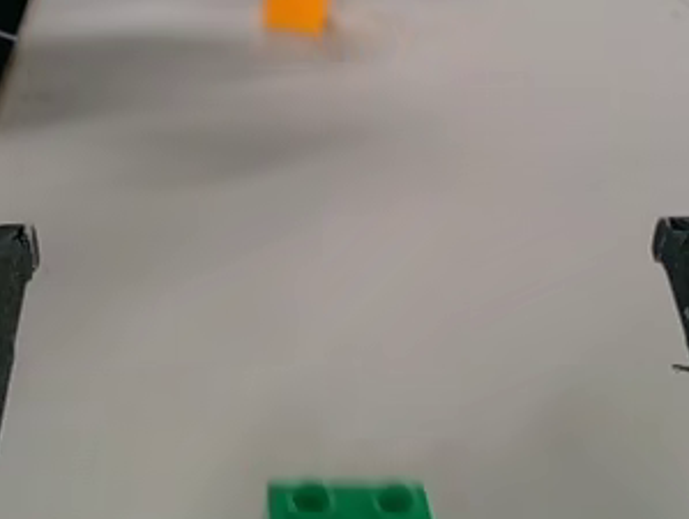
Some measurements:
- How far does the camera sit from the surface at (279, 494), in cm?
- 17 centimetres.
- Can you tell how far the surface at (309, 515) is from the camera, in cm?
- 17 centimetres.
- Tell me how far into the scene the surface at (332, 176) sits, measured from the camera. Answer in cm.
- 35 centimetres.
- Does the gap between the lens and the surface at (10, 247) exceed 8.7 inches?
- No.
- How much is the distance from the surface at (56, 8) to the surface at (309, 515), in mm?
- 355 millimetres.
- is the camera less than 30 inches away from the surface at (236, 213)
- Yes.
